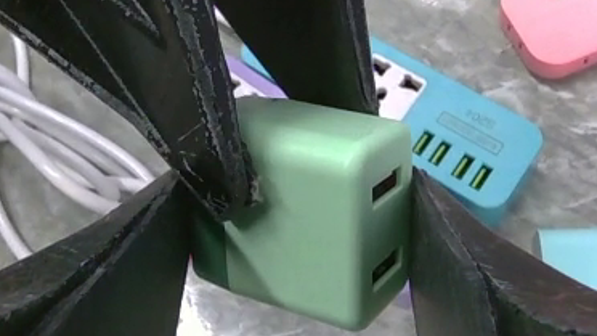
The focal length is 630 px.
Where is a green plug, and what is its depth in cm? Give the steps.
Location: (316, 251)
Edges: (285, 308), (346, 112)
Span in pixels = √((346 − 285)² + (308 − 112)²) = 205 px
Actual span ≈ 4.2 cm
Depth = focal length × actual span / span in pixels = 630 × 4.2 / 205 = 12.9 cm
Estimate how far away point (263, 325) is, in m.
0.303
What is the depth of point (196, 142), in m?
0.117
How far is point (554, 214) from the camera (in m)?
0.304
